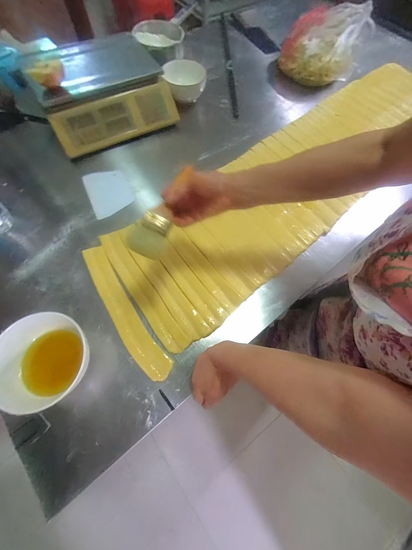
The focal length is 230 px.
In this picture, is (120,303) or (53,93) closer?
(120,303)

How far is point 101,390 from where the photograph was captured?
42.1 centimetres

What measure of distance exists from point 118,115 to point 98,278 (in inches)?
18.32

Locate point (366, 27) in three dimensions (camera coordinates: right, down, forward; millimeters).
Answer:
(548, -846, 795)

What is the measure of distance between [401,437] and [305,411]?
8.0 centimetres

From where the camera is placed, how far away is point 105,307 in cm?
48.4

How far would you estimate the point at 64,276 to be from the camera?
1.677 ft

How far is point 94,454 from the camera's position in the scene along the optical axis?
1.257 feet

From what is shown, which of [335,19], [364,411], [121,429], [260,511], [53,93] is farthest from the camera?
[260,511]

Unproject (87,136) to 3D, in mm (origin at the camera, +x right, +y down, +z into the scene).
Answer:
(-320, -374, 627)

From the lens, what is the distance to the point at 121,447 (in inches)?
15.40

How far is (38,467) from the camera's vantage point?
37.1 centimetres

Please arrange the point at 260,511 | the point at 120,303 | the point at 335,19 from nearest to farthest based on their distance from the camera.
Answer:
the point at 120,303 < the point at 335,19 < the point at 260,511

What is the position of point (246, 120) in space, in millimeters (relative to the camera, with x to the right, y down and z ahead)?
(130, -494, 743)

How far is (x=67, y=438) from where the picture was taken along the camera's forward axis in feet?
1.284

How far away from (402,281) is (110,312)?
0.465 m

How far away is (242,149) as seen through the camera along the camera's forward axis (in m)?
0.694

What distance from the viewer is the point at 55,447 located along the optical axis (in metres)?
0.384

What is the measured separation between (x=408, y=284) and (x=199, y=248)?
1.290 ft

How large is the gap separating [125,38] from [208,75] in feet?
0.920

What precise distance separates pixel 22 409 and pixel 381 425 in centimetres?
45.1

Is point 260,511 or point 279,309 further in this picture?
point 260,511

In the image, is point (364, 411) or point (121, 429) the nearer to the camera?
point (364, 411)
